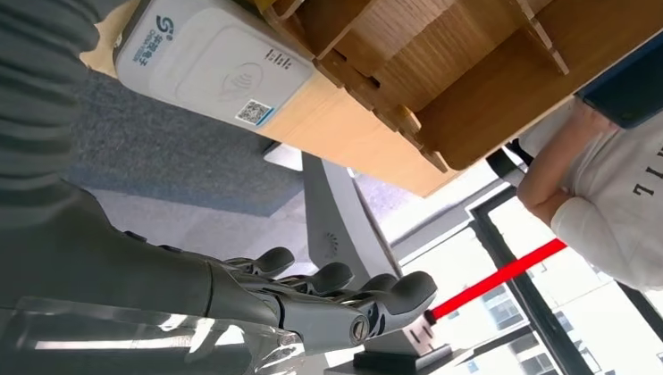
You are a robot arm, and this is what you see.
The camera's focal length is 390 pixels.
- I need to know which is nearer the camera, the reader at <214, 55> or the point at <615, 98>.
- I'd say the reader at <214, 55>.
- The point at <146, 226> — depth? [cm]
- 178.5cm from the camera.
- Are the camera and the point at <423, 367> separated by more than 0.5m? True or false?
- True
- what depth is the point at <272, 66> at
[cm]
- About 27.4cm.
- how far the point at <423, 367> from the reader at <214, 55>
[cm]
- Around 113.0cm, point to point.
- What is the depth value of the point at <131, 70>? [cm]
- The point at <131, 70> sits about 23.7cm away.
